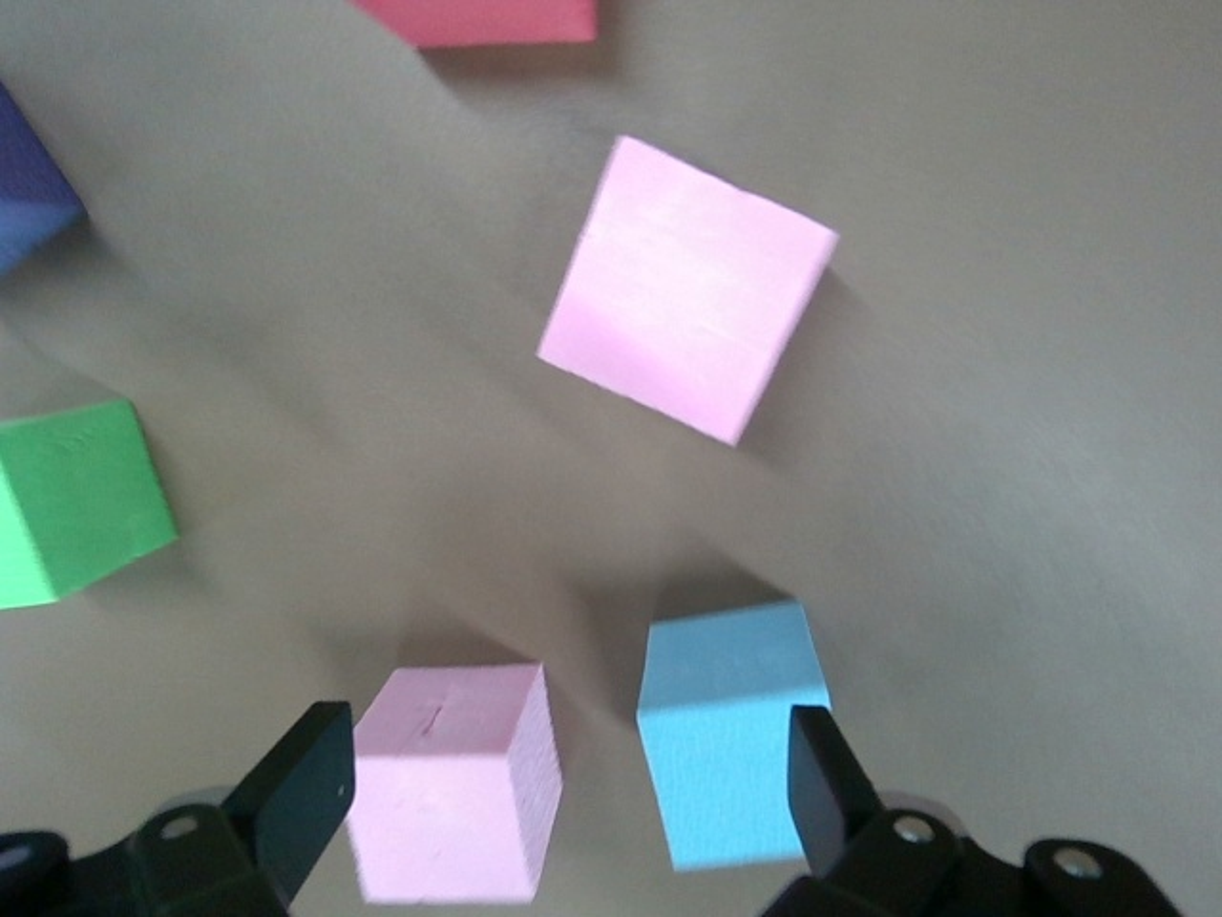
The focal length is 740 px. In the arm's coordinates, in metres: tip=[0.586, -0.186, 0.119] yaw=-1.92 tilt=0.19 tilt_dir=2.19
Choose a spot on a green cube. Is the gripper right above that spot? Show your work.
Green cube: pixel (75, 501)
Going straight down, the gripper lands at: (624, 552)
Gap right in the image ≈ -0.190 m
Gap up in the image ≈ 0.029 m
Image right, in the arm's axes = (cos(yaw), sin(yaw)) = (cos(-1.92), sin(-1.92)) = (-0.342, -0.940)
Image up, in the arm's axes = (-sin(yaw), cos(yaw)) = (0.940, -0.342)
Move = gap right × image right + gap up × image up = -0.190 × (-0.342, -0.940) + 0.029 × (0.940, -0.342) = (0.092, 0.169) m
Goal = tip + move = (0.586, -0.186) + (0.092, 0.169) = (0.678, -0.017) m
Distance to move = √(0.092² + 0.169²) = 0.192 m
Lined up (within 0.02 m)? 0.192 ≥ 0.02, so no
